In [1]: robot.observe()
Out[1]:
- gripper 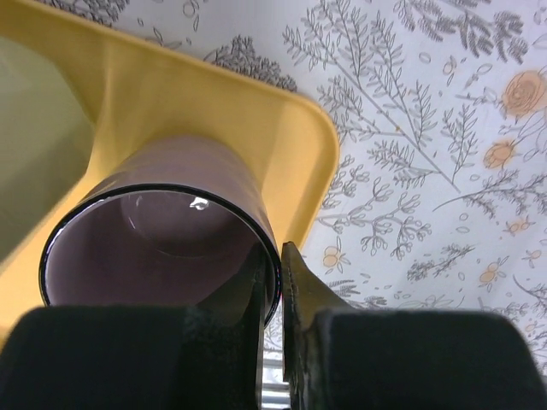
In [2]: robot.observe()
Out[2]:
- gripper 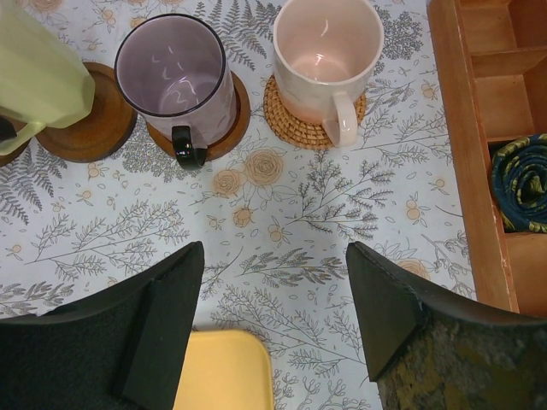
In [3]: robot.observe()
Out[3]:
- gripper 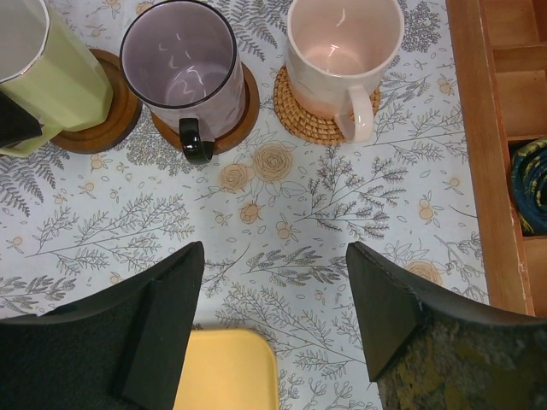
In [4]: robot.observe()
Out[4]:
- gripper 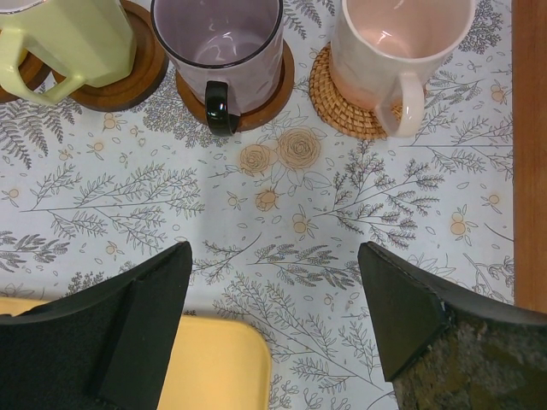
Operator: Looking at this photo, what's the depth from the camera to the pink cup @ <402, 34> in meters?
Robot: 0.283
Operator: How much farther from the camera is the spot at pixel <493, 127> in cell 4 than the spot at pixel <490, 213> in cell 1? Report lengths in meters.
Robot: 0.059
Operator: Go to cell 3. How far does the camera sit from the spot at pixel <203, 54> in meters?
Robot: 0.304
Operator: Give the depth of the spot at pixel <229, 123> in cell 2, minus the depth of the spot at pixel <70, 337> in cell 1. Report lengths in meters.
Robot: 0.291
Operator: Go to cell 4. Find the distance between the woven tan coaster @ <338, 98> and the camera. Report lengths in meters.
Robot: 0.303
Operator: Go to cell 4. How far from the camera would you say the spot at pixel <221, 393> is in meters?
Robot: 0.276
